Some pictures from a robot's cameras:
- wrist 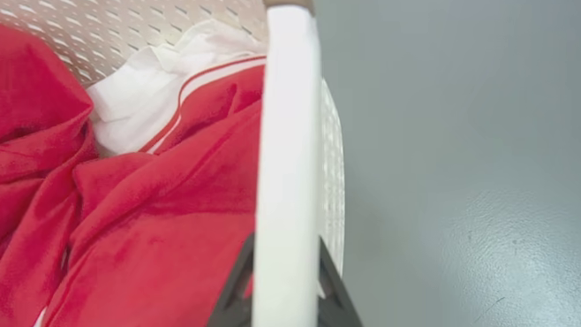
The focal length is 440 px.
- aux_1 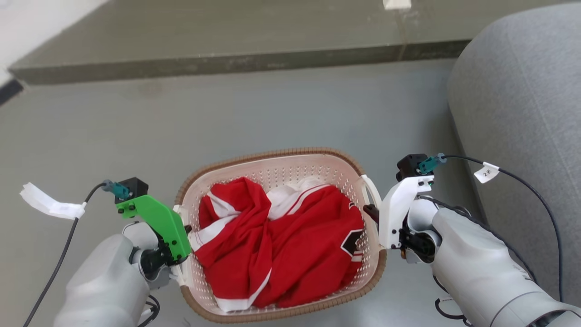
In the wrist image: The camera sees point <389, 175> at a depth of 0.259 m.
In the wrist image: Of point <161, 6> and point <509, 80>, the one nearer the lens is point <161, 6>.
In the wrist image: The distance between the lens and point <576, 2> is 0.251 m.
